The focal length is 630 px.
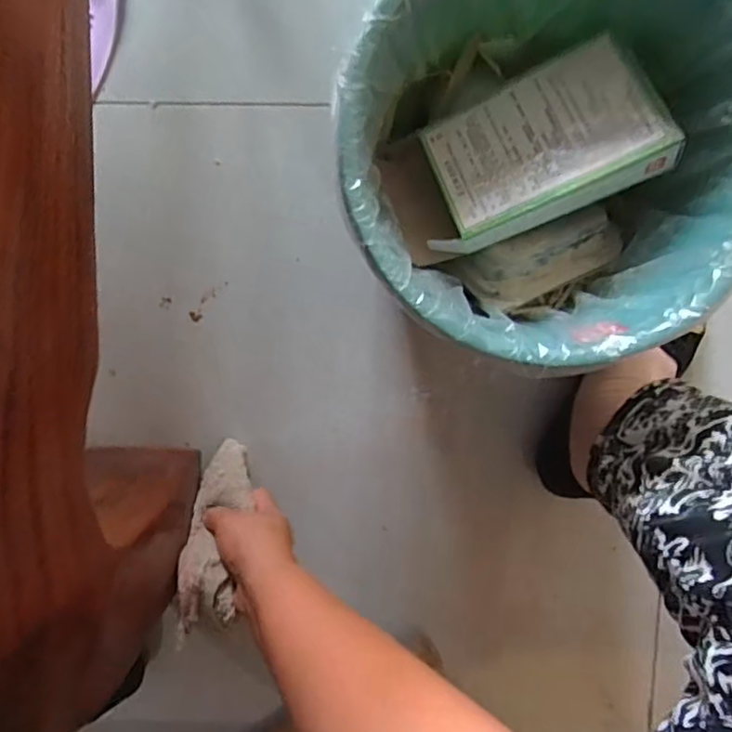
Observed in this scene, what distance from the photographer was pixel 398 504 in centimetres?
59.8

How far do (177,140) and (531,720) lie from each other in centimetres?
64.8

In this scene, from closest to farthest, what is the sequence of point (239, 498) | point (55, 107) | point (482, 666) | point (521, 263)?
1. point (55, 107)
2. point (521, 263)
3. point (239, 498)
4. point (482, 666)

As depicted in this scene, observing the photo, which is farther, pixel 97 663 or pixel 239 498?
pixel 239 498

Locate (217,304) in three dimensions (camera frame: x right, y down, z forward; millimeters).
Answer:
(-137, -57, 579)

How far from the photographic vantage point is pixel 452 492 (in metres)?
0.602

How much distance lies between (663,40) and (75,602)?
17.97 inches

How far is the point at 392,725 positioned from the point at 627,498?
20.0 centimetres

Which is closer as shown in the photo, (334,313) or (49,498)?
(49,498)

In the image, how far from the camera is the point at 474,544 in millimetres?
689

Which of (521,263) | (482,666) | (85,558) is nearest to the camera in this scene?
(85,558)

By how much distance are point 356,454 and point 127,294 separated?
25.8 cm

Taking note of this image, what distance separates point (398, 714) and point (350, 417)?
32.1 centimetres

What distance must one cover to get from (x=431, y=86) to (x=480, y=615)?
52.6cm

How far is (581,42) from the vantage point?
1.291ft

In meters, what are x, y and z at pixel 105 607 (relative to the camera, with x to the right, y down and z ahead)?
(-0.147, 0.136, 0.354)

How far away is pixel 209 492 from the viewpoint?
535mm

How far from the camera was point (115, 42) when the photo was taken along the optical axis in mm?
545

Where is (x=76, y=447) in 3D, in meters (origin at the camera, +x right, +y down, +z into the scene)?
(-0.149, 0.042, 0.322)

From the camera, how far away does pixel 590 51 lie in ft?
1.261

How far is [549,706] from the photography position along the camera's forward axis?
61.3 cm

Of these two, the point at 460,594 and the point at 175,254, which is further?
the point at 460,594

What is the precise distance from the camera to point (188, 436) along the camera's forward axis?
0.595 metres
